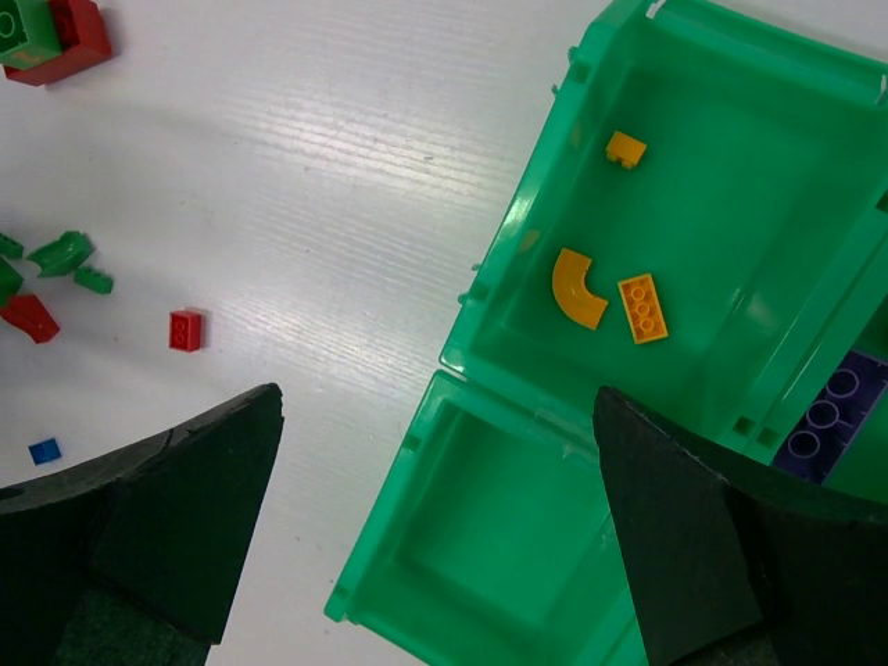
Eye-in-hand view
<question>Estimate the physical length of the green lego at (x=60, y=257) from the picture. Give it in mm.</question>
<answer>35 mm</answer>
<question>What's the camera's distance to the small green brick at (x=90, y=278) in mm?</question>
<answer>360 mm</answer>
